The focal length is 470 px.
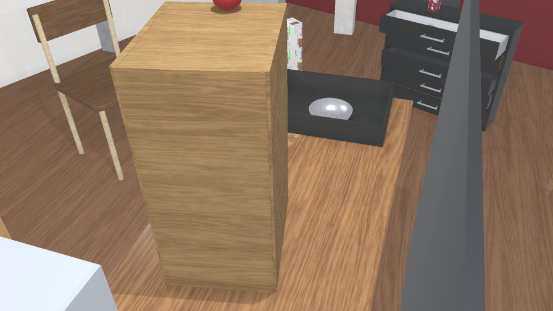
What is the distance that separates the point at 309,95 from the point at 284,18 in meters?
0.810

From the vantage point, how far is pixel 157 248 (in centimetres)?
99.8

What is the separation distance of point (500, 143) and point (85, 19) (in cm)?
239.0

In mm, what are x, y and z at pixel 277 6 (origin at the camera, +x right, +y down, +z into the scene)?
(2, -301, 942)

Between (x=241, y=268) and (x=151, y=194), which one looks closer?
(x=151, y=194)

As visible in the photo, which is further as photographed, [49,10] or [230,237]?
[49,10]

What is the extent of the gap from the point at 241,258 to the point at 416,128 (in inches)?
82.85

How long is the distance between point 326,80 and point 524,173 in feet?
4.660

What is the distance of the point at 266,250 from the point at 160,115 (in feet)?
1.185

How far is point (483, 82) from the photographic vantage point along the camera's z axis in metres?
2.583

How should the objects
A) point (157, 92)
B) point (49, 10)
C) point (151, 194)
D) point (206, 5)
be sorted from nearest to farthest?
point (157, 92) → point (151, 194) → point (206, 5) → point (49, 10)

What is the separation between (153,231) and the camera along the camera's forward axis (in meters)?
0.965

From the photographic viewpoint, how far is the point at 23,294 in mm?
496

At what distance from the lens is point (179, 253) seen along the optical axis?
995mm

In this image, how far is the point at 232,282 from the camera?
103.4 cm

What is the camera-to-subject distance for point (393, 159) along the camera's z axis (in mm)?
1420

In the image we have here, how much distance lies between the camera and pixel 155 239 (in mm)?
979

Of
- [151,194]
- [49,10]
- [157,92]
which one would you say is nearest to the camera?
[157,92]

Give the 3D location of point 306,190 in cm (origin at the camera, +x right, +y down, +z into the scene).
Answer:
(8.4, 10.0, 131.3)

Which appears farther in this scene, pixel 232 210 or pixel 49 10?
pixel 49 10

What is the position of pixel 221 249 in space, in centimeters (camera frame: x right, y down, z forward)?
(-11.4, 19.6, 97.2)

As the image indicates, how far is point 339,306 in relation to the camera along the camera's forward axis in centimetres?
101.2

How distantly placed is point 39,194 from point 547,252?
2461mm
